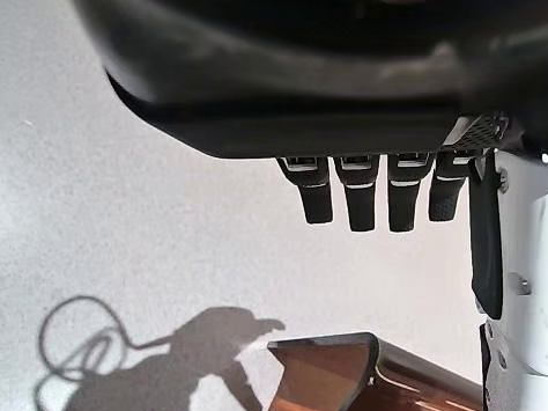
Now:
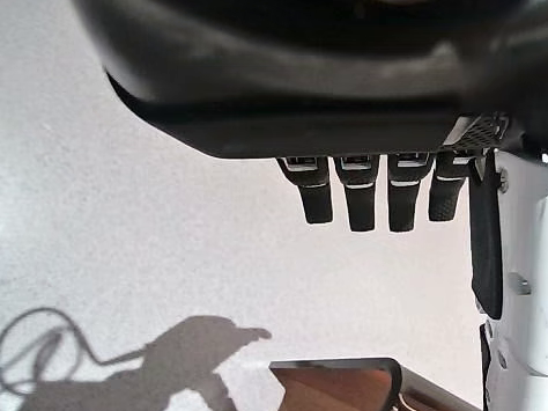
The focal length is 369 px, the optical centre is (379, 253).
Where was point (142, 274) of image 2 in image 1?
[135, 264]
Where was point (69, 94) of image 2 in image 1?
[47, 87]
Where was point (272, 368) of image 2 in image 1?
[270, 348]
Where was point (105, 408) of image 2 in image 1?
[108, 393]
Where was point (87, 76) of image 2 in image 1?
[63, 68]
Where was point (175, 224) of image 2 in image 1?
[163, 212]
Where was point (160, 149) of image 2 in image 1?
[143, 138]
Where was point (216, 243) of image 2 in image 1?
[206, 229]
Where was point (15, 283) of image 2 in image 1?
[10, 278]
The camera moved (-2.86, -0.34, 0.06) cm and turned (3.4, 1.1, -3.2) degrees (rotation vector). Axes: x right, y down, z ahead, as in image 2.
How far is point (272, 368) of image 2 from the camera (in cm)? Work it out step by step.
Same point in image 1: (270, 348)
Lens distortion: small
Corrected for the turn = (270, 348) rotated by (-3.4, -1.1, 3.2) degrees = (254, 366)
Disparity in x = 254 - 272 = -18 px
Pixels from centre = 254 - 379 = -125 px
Depth = (focal length × move right - pixels from centre × move ahead) / disparity = (369 × (-2.86) - (-125) × 0.06) / (-18) = (-1055.34 - (-7.5)) / (-18) = -1047.84 / (-18) = 58.2 cm
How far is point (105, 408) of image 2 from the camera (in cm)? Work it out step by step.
Same point in image 1: (108, 393)
Lens distortion: small
Corrected for the turn = (108, 393) rotated by (-3.4, -1.1, 3.2) degrees = (82, 405)
Disparity in x = 82 - 105 = -23 px
Pixels from centre = 82 - 379 = -297 px
Depth = (focal length × move right - pixels from centre × move ahead) / disparity = (369 × (-2.86) - (-297) × 0.06) / (-23) = (-1055.34 - (-17.82)) / (-23) = -1037.52 / (-23) = 45.1 cm
